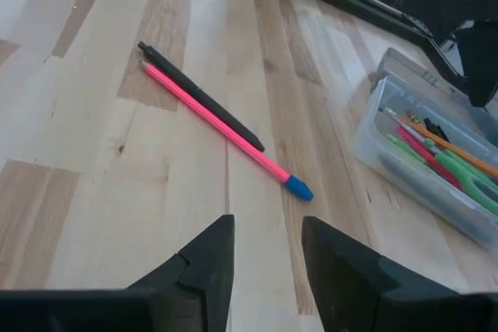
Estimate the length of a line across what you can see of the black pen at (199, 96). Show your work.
True size ≈ 14.4 cm
Endpoints: (138, 44), (264, 150)
Size in the image = √((264 - 138)² + (150 - 44)²) = 165 px
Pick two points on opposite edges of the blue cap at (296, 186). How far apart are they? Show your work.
True size ≈ 2.4 cm
Endpoints: (287, 180), (312, 197)
Size in the image = √((312 - 287)² + (197 - 180)²) = 30 px
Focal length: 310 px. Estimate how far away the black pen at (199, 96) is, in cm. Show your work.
Depth = focal length × true size / size in the image = 310 × 14.4 / 165 = 27.1 cm
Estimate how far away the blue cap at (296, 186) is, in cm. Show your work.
Depth = focal length × true size / size in the image = 310 × 2.4 / 30 = 24.8 cm
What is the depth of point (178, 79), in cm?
26.3
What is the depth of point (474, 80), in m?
0.290
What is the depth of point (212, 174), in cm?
22.6
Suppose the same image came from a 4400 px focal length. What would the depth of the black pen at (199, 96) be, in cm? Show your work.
Depth = focal length × true size / size in the image = 4400 × 14.4 / 165 = 384.0 cm
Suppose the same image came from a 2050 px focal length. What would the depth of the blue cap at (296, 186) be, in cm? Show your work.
Depth = focal length × true size / size in the image = 2050 × 2.4 / 30 = 164.0 cm
